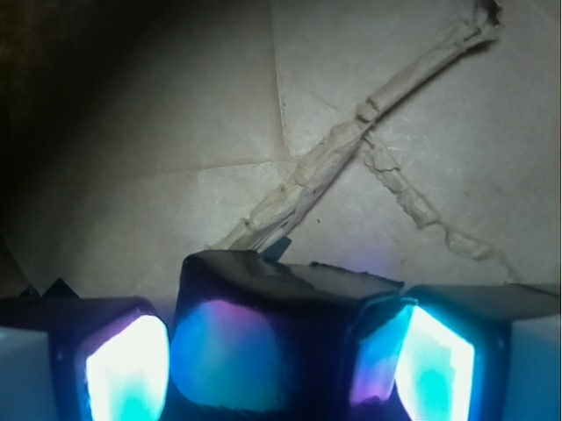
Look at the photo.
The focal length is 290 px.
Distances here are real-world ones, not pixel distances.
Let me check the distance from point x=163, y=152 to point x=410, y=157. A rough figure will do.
~0.07 m

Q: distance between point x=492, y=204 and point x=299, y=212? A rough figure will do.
About 0.04 m, straight-line.

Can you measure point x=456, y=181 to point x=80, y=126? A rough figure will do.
Somewhere around 0.11 m.

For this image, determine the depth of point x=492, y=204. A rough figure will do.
It's 0.06 m away.

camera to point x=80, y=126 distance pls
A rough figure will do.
Around 0.09 m.

